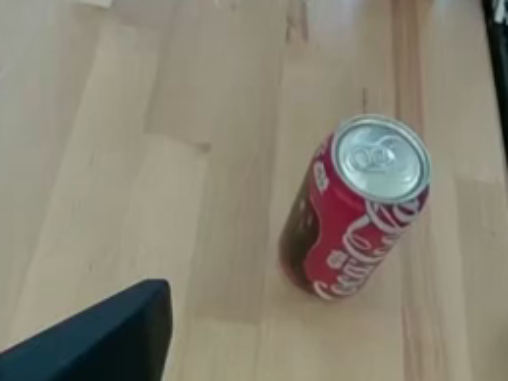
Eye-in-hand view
**From the camera, how far is the can at (357, 205)?
(A) 118 cm (B) 62 cm (C) 32 cm (D) 17 cm**
C

**Am I right that the can at (357, 205) is wider than 4.1 cm?
(A) No (B) Yes**
B

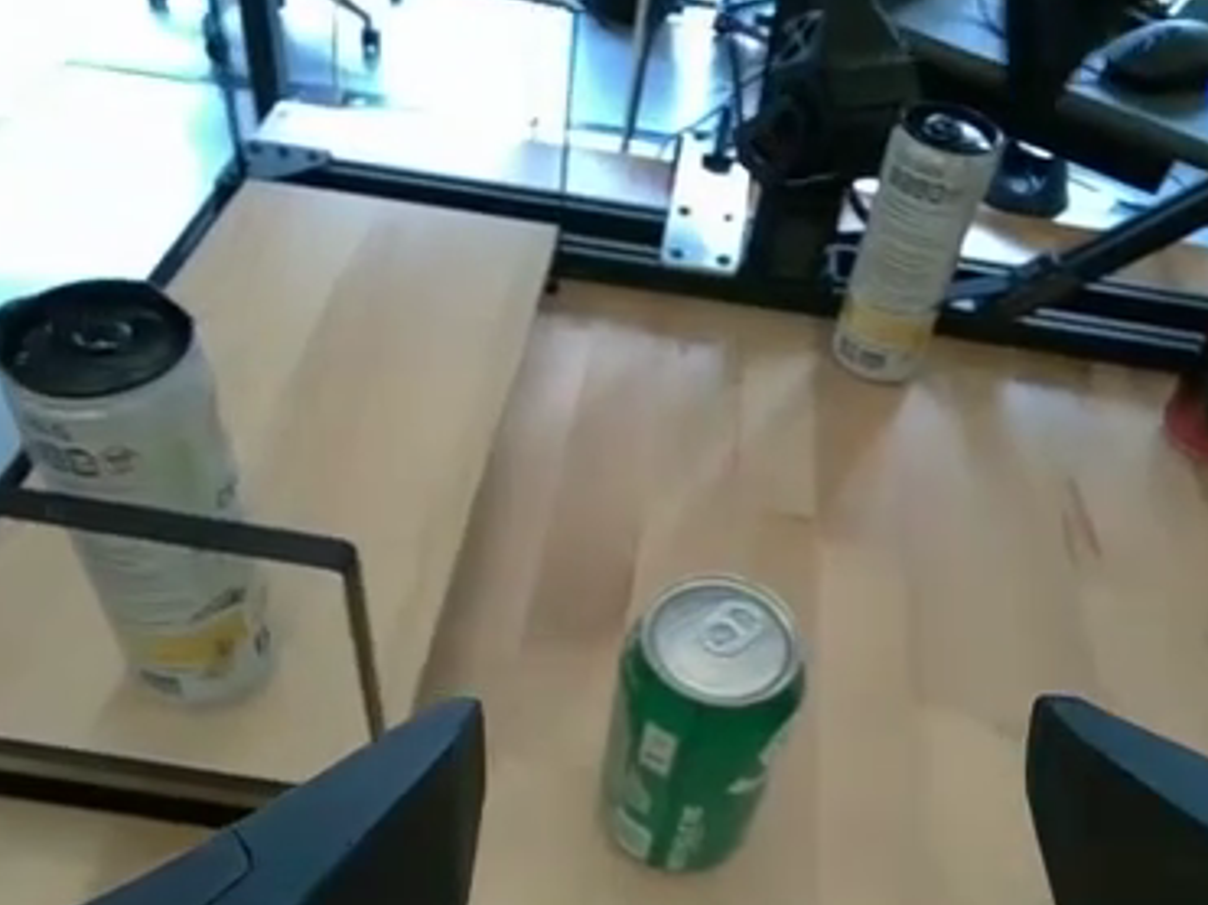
**From the camera, how far is the green can at (714, 655)?
(A) 35 cm (B) 22 cm**
A

**Am I right that the white can at (939, 151) is wider than 2.4 cm?
(A) No (B) Yes**
B

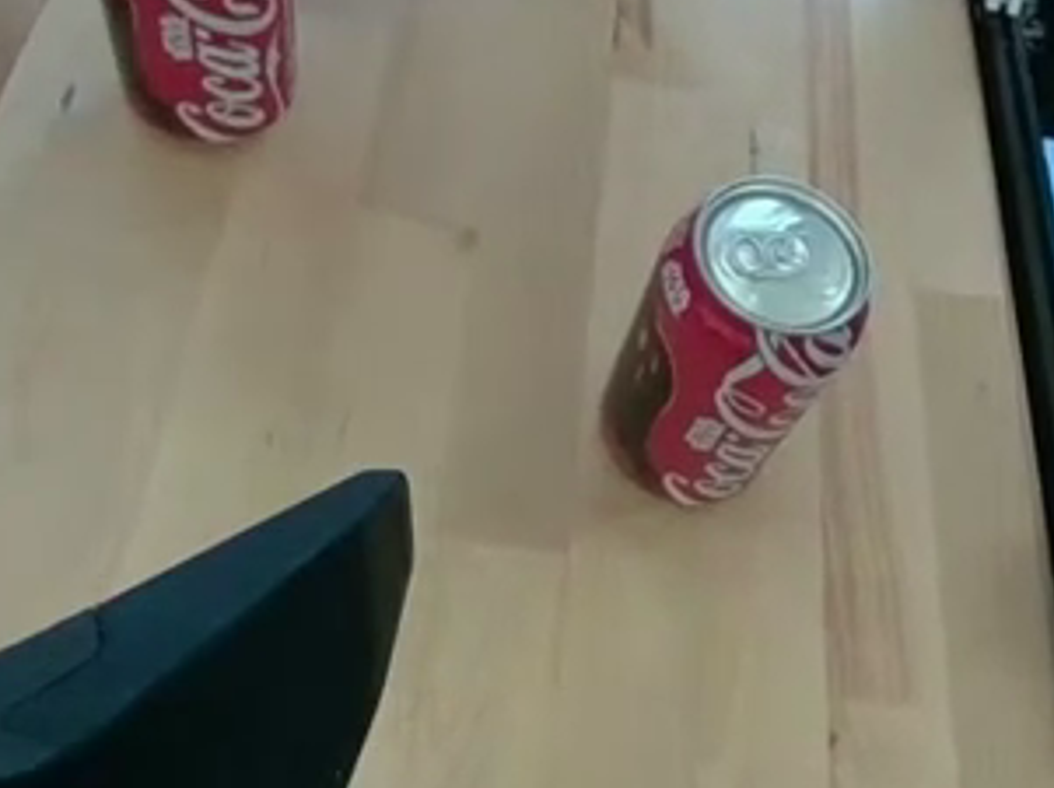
**From the camera, how far is the can at (744, 330)?
(A) 57 cm (B) 32 cm (C) 18 cm (D) 101 cm**
B

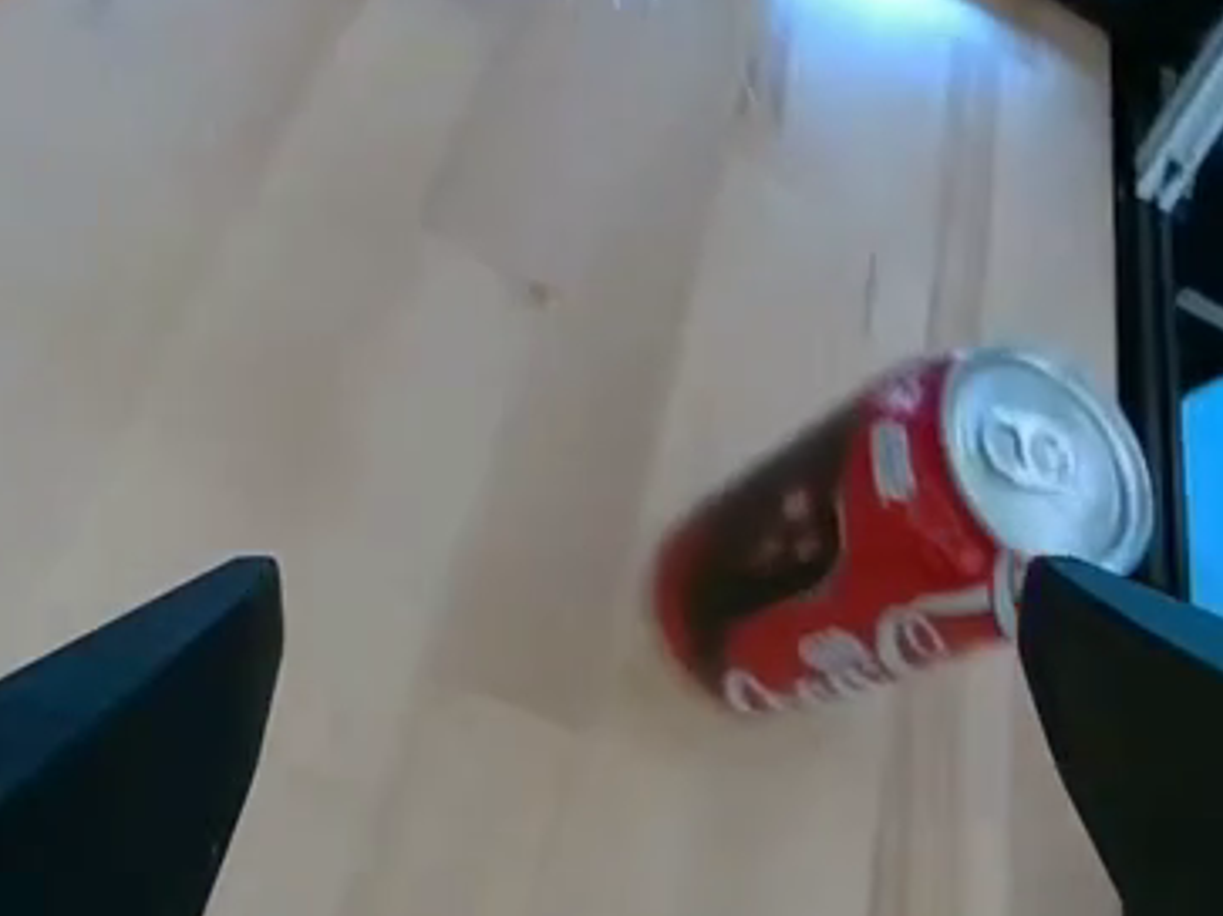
**From the camera, how far is the can?
(A) 40 cm (B) 24 cm (C) 14 cm**
B

